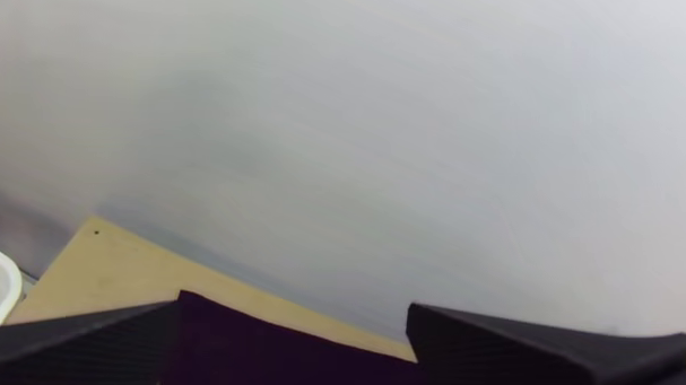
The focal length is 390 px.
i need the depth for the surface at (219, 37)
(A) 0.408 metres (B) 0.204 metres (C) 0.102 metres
(A)
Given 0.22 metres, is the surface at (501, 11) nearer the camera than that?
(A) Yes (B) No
(B)
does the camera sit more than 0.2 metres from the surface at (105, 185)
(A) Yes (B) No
(A)
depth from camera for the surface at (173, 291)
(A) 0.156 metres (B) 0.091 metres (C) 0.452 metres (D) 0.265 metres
(C)
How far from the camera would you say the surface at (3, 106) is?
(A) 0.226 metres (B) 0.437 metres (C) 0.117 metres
(B)
